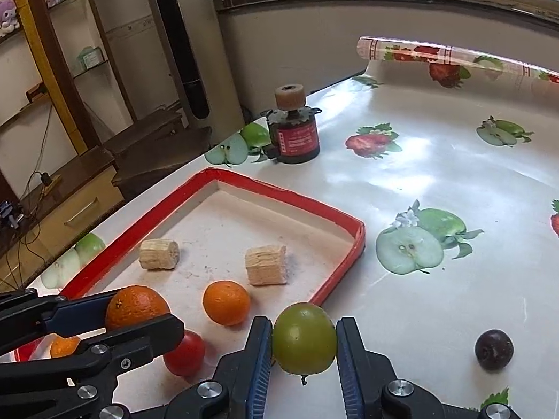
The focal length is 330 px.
<question>If the goal is to get the dark plum at (x=495, y=348) farther from the photo's vertical midline, should I tap its right or left side?</question>
<answer>left</answer>
<question>Sorting items by how far they are from the camera, closest first, does the dark plum at (x=495, y=348) come after the green fruit at (x=305, y=338)?</question>
<answer>yes</answer>
<question>In the camera image, the dark plum at (x=495, y=348) is absent from which side of the green fruit at (x=305, y=338): right or left?</question>
<answer>left</answer>
<question>If the dark plum at (x=495, y=348) gets picked up only if it is not farther from the camera than the green fruit at (x=305, y=338), does the dark plum at (x=495, y=348) get picked up?</question>
<answer>no</answer>
